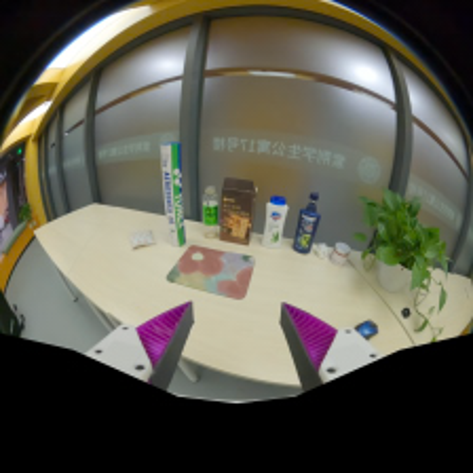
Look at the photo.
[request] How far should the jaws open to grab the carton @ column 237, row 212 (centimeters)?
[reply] Approximately 10.9 cm
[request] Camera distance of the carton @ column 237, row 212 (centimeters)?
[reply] Approximately 66.7 cm
